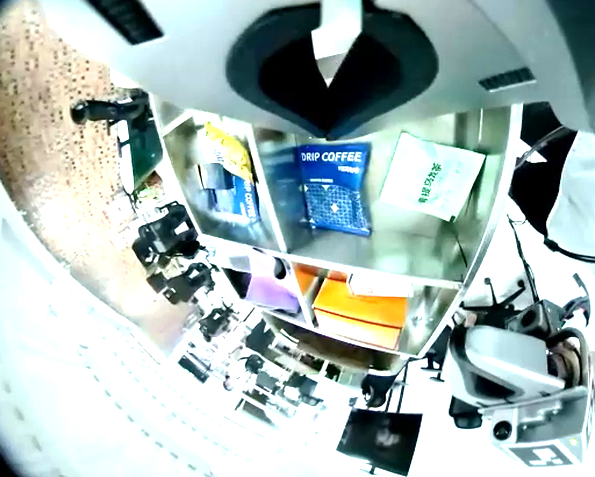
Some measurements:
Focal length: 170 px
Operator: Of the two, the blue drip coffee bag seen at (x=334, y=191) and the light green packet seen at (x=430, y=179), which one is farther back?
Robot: The blue drip coffee bag
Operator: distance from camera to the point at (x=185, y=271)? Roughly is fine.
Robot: 2.62m
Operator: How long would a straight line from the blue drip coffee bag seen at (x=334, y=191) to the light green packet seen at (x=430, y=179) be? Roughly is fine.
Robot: 0.12m
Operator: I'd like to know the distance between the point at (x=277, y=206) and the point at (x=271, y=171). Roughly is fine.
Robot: 0.04m
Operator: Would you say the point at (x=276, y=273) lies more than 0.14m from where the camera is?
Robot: Yes
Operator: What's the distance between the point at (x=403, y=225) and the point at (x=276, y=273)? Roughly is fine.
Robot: 0.20m
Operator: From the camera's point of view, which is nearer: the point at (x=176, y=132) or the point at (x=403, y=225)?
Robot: The point at (x=403, y=225)
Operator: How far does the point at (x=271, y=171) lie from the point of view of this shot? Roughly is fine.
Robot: 0.19m
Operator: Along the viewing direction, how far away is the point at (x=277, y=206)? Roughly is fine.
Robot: 0.21m
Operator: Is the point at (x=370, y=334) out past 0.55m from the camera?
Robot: No
